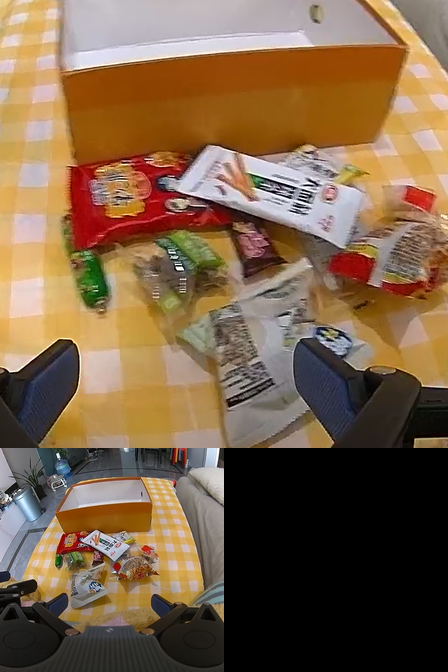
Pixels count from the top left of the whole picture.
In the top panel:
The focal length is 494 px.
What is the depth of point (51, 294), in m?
0.357
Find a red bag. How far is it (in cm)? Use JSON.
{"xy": [130, 199], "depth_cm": 37.8}
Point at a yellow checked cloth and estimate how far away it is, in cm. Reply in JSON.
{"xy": [0, 214], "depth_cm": 39.8}
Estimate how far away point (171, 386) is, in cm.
31.8
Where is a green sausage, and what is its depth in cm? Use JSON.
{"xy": [88, 279], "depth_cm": 34.7}
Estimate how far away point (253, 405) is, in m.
0.277
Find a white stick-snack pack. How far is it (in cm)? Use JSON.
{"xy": [274, 193], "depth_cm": 37.0}
